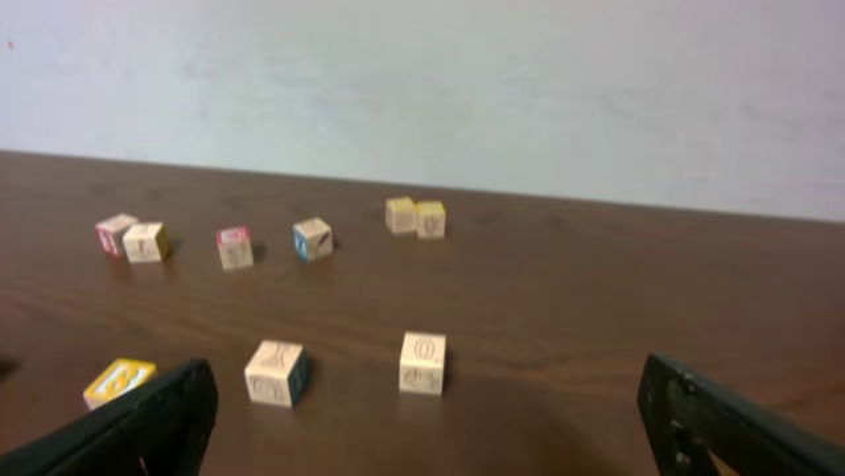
With the gripper opened to 20 mm, will the ball block at pixel column 277, row 368 fit between the fingers? Return a boolean.
false
